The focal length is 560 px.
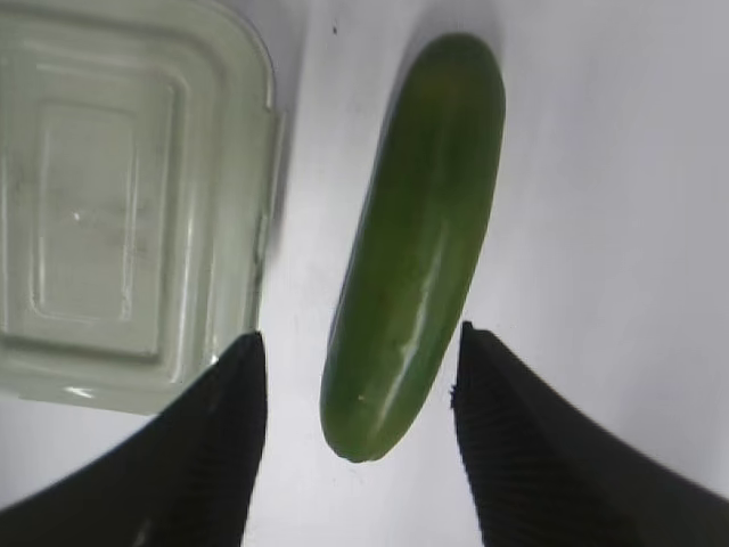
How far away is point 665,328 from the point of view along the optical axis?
252 mm

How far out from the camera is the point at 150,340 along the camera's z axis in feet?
0.618

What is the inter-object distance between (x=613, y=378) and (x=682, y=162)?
0.101m

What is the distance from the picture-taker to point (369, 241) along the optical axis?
0.212 meters

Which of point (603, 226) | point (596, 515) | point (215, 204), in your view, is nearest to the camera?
point (596, 515)

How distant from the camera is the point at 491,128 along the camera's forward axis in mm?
196

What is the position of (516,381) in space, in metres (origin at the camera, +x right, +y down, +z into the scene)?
(0.026, 0.022, 0.097)

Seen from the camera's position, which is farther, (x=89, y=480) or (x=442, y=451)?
(x=442, y=451)

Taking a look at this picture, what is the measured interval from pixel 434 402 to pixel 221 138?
0.162 metres

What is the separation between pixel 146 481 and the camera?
0.071m

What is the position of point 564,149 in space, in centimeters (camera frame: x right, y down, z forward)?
(8.0, -4.2, 22.8)

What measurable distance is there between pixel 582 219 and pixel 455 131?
8.0cm

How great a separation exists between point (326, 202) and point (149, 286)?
0.268 feet

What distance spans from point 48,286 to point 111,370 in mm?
35

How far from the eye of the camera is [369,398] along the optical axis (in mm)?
218

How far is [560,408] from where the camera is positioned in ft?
0.290

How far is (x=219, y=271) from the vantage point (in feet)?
0.601

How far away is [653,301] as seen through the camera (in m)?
0.248

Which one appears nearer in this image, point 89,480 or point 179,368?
point 89,480

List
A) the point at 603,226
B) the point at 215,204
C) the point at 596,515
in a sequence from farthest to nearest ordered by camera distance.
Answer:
the point at 603,226 → the point at 215,204 → the point at 596,515

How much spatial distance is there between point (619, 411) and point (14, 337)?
253 millimetres

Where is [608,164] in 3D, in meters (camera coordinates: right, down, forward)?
(0.099, -0.036, 0.230)
